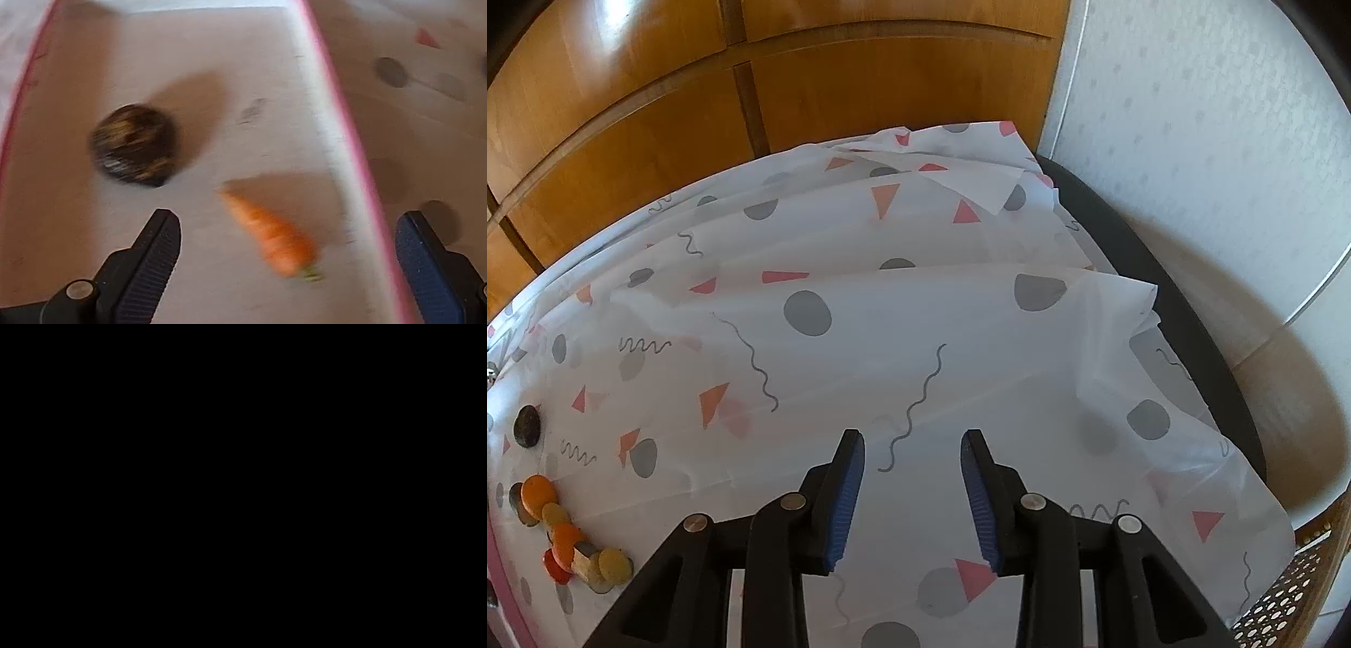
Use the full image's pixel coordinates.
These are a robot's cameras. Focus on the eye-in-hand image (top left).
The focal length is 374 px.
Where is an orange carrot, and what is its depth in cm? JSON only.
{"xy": [271, 232], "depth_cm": 16.7}
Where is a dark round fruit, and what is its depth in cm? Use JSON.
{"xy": [135, 145], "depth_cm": 17.4}
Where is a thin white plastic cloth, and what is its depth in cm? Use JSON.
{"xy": [411, 8], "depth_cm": 33.2}
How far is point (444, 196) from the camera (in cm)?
21.8
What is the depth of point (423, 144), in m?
0.240
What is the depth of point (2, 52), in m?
0.231
